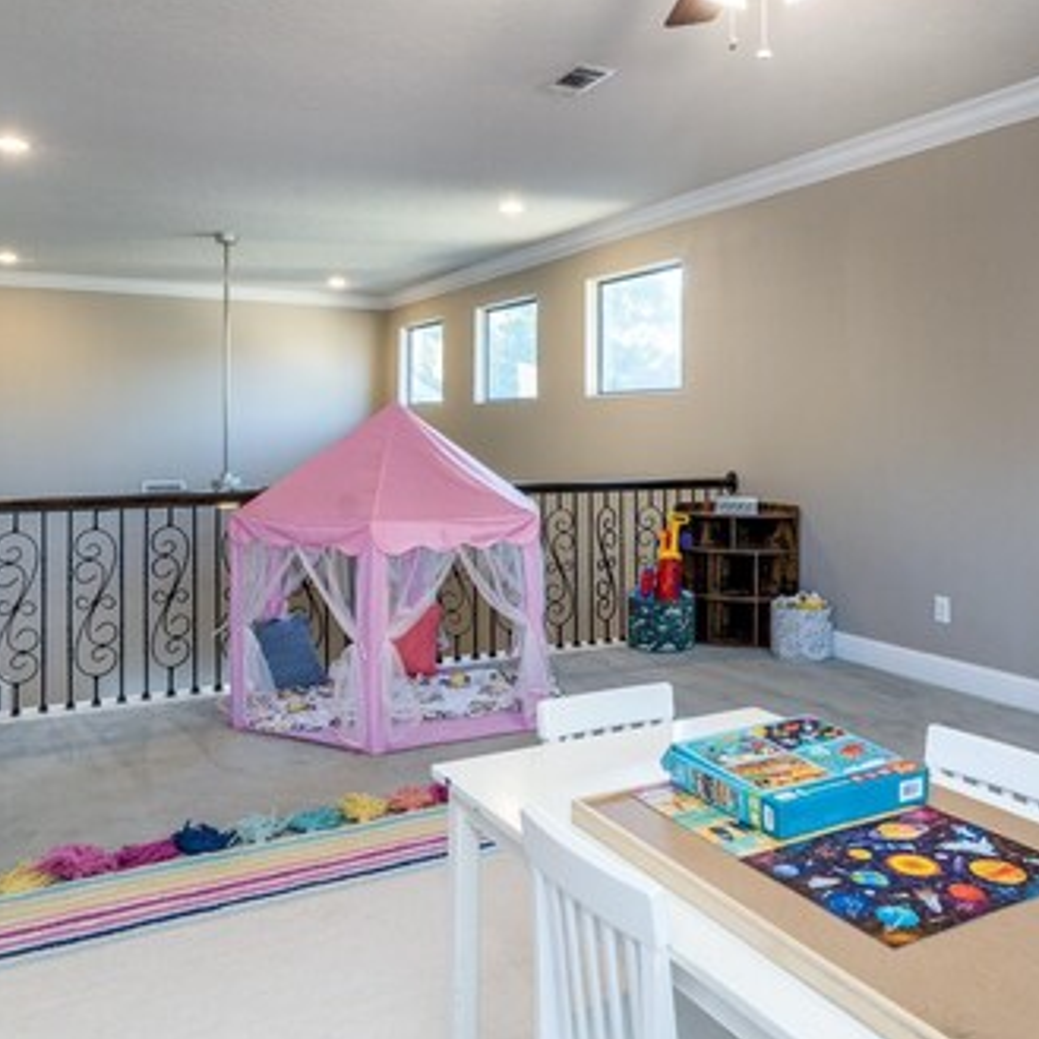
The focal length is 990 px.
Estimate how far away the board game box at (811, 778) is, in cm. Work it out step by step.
Edges: (663, 755), (927, 793)
Physical size ~ 39.7 cm
Size in pixels = sqrt((927 - 663)**2 + (793 - 755)**2) = 267 px
Distance = focal length * physical size / size in pixels = 990 * 39.7 / 267 = 147.2 cm
